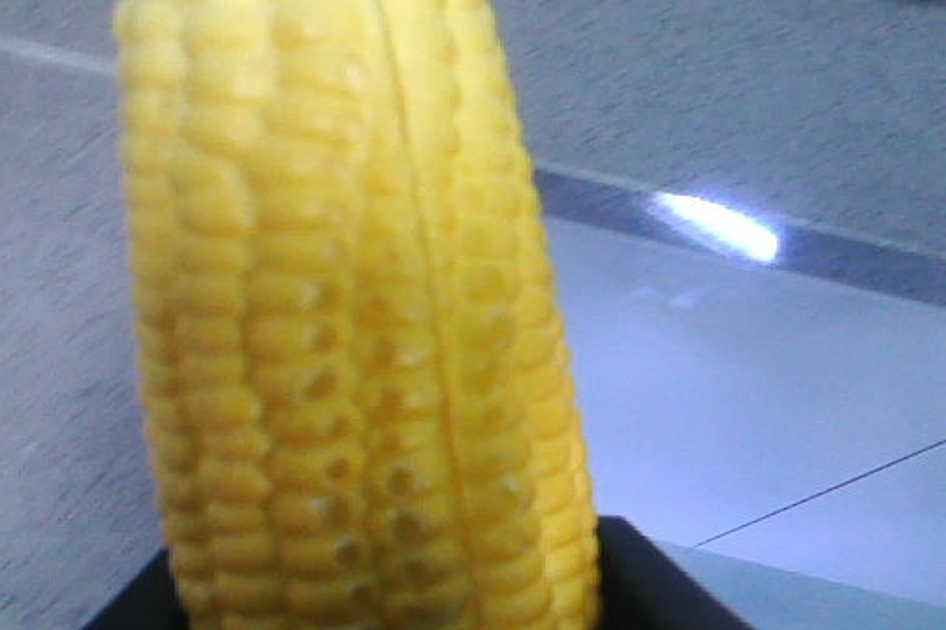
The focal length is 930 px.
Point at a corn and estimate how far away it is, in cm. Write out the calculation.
Pixel: (367, 439)
Opposite edges: (147, 421), (566, 359)
Size in pixels = sqrt((566 - 147)^2 + (421 - 359)^2) = 424 px
Physical size ≈ 4.3 cm
Distance from the camera = focal length * physical size / size in pixels = 930 * 4.3 / 424 = 9.4 cm
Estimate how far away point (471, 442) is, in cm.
9.1
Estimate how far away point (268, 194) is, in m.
0.086
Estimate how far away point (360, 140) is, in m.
0.086
